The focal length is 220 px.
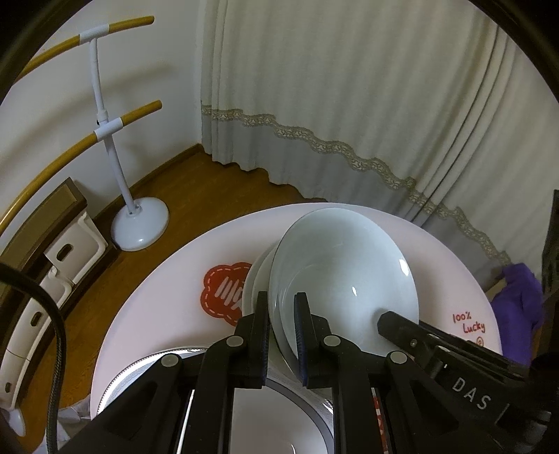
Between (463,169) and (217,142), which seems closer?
(463,169)

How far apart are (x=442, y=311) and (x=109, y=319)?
128.1 centimetres

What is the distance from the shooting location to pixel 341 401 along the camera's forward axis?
0.054m

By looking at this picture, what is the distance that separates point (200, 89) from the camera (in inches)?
50.02

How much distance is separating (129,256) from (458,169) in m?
1.733

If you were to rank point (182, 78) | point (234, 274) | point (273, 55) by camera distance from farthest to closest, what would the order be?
point (182, 78) > point (273, 55) > point (234, 274)

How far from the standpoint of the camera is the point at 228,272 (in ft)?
0.815

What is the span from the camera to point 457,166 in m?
0.718

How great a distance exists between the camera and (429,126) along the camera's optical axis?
2.327 ft

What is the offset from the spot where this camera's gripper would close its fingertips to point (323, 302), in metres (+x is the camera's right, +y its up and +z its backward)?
(0.035, -0.011, -0.043)

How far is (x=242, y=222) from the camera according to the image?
1.011ft

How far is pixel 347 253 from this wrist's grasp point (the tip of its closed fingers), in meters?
0.075

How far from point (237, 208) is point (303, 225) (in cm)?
126.9

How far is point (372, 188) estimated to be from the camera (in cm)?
113.3

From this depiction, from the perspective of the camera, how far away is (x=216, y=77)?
3.371 ft

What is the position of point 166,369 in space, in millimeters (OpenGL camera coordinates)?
(-42, -46, -66)

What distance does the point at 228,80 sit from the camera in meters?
1.030

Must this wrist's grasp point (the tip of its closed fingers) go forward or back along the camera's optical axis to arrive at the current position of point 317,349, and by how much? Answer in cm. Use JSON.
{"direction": "back", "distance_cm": 4.7}

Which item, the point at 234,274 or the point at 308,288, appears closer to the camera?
the point at 308,288

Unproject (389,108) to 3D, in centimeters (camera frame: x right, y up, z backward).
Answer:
(48.6, 60.8, -77.8)

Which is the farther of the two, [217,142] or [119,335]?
[217,142]

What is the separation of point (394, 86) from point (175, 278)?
1046 millimetres

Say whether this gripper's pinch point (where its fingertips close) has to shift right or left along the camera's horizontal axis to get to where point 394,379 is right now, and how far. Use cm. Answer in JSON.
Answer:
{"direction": "right", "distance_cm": 4.0}

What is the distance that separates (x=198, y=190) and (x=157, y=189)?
1.026ft

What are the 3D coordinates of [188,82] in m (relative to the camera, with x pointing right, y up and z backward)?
(-0.628, 1.117, -1.146)

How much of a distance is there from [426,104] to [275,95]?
765mm

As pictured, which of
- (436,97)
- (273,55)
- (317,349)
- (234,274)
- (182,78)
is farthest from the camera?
(182,78)
